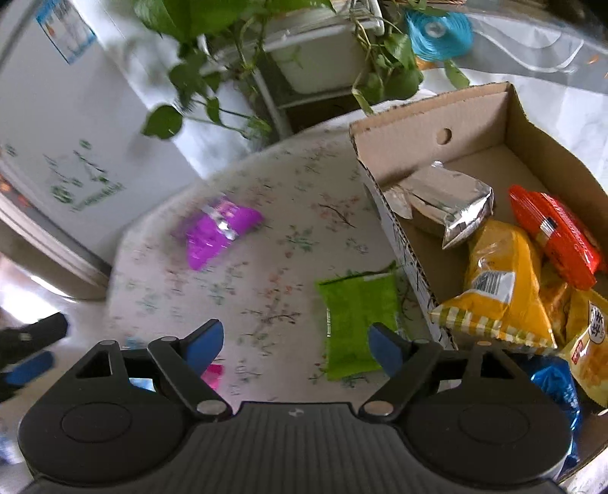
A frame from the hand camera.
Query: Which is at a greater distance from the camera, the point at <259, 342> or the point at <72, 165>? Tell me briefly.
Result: The point at <72, 165>.
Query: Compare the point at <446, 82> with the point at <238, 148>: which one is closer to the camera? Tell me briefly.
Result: That would be the point at <446, 82>.
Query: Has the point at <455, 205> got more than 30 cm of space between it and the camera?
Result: no
